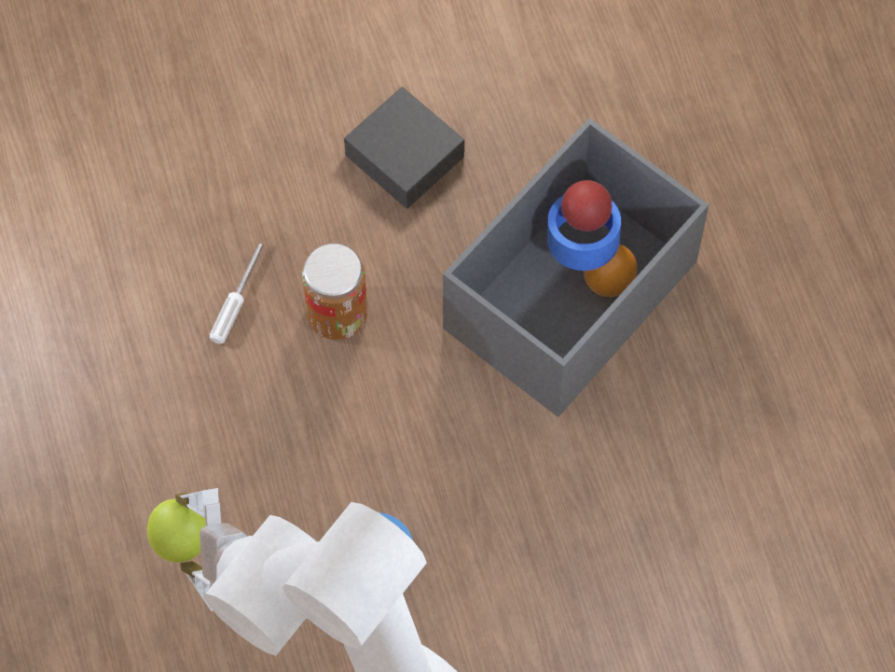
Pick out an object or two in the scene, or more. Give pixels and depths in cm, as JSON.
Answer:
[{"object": "screwdriver", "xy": [232, 306], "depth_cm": 331.0}, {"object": "box", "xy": [404, 147], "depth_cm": 337.7}]

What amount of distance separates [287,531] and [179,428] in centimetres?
52.9

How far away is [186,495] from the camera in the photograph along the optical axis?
2994 mm

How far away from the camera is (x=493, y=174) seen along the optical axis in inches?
134.58

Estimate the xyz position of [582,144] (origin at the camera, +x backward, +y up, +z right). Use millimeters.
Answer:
(-3284, 255, 179)

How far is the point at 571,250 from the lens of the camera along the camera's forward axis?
3.236m

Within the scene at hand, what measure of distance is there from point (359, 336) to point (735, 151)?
23.25 inches

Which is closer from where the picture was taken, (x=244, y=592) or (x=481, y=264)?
(x=244, y=592)

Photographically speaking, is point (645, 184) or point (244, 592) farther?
point (645, 184)

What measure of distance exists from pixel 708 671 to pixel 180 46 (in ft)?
3.804

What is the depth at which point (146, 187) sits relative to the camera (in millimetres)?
3410

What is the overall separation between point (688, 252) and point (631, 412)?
8.89 inches

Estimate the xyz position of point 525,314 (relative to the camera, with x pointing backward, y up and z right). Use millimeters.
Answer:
(-3327, 30, 105)

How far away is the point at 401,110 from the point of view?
340.1 cm

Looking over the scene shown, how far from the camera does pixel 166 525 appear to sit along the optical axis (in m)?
3.013

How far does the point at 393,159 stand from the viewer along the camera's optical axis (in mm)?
3370

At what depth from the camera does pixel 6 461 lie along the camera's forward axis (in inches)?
127.67
